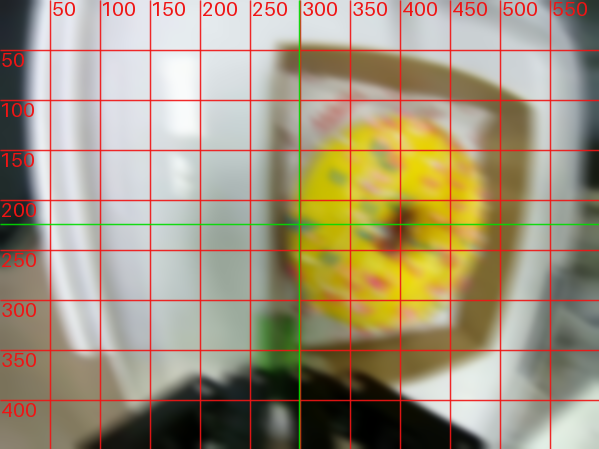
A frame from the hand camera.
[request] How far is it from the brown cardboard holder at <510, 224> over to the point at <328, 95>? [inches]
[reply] 4.3 inches.
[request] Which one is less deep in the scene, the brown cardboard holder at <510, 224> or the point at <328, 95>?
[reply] The point at <328, 95>.
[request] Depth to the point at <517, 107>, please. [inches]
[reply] 5.1 inches.
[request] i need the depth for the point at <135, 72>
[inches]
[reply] 4.3 inches.
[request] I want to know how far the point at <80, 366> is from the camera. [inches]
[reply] 5.5 inches.
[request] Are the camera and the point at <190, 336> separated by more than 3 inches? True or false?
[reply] True.
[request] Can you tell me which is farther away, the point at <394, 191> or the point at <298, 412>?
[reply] The point at <394, 191>.
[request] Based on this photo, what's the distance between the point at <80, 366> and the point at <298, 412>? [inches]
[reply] 5.1 inches.
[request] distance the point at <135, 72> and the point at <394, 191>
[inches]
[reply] 4.2 inches.
